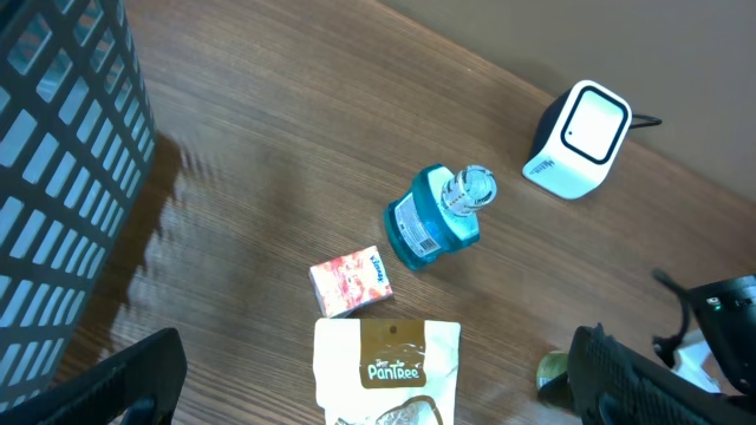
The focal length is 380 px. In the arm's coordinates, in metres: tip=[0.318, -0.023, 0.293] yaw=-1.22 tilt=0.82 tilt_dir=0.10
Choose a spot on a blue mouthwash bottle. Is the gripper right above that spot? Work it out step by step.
Blue mouthwash bottle: at (431, 218)
Going straight down, the gripper lands at: (295, 344)
Gap right in the image ≈ 0.096 m
Gap up in the image ≈ 0.101 m
Image right, in the arm's axes = (cos(yaw), sin(yaw)) = (cos(-1.22), sin(-1.22)) = (0.344, -0.939)
Image up, in the arm's axes = (-sin(yaw), cos(yaw)) = (0.939, 0.344)
Move = gap right · image right + gap up · image up = 0.096 · (0.344, -0.939) + 0.101 · (0.939, 0.344) = (0.128, -0.055) m
New position = tip + move = (0.318, -0.023) + (0.128, -0.055) = (0.446, -0.078) m
Length of the move = √(0.128² + (-0.055)²) = 0.139 m
Lined up (within 0.02 m)? 0.139 ≥ 0.02, so no
